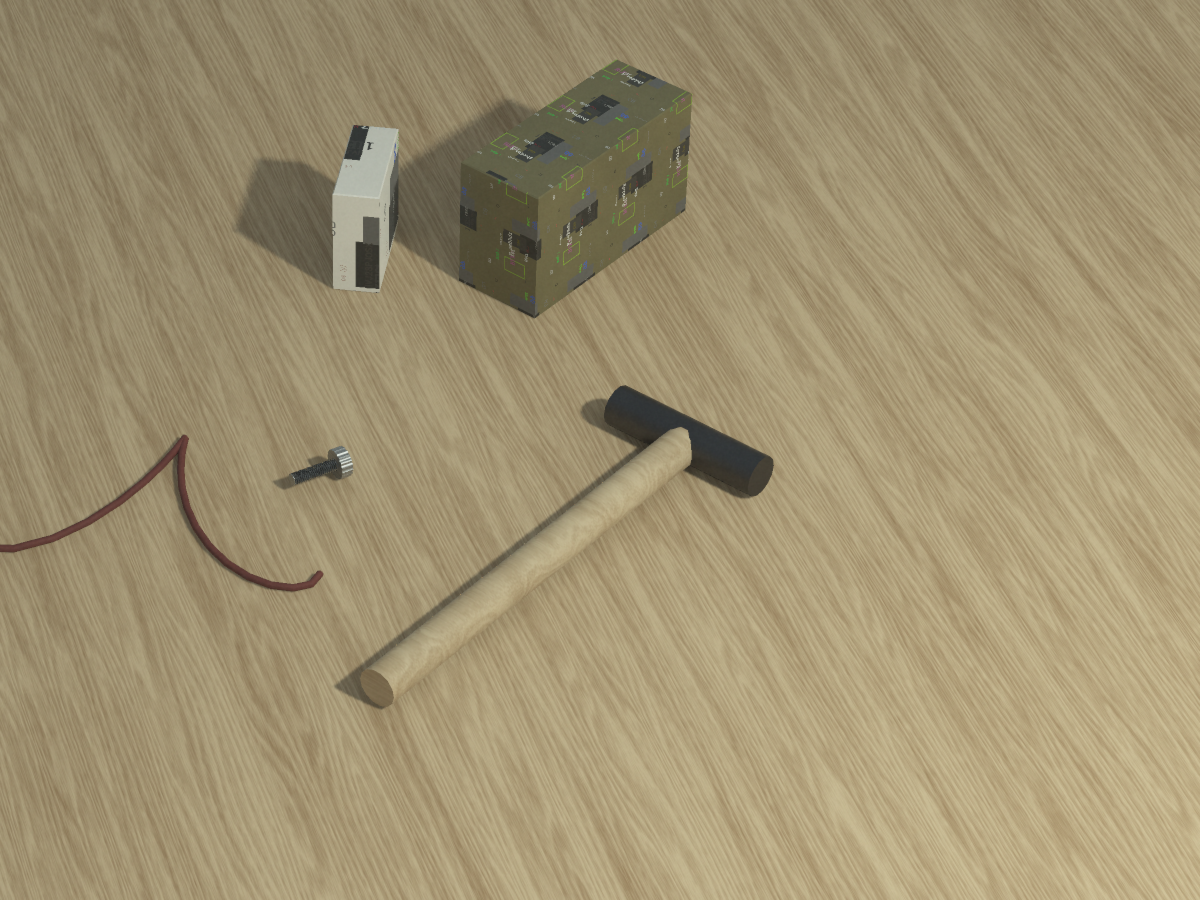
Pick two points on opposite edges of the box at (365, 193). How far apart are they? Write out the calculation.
True size ≈ 10.9 cm
Edge pixels: (364, 291), (366, 126)
Size in pixels = √((366 − 364)² + (291 − 126)²) = 165 px
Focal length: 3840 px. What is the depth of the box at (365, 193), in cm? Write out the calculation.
Depth = focal length × true size ÷ size in pixels = 3840 × 10.9 ÷ 165 = 253.7 cm
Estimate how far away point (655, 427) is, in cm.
235.4
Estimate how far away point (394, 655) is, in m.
2.173
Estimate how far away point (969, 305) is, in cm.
250.0
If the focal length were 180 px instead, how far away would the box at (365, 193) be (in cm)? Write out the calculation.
Depth = focal length × true size ÷ size in pixels = 180 × 10.9 ÷ 165 = 11.9 cm
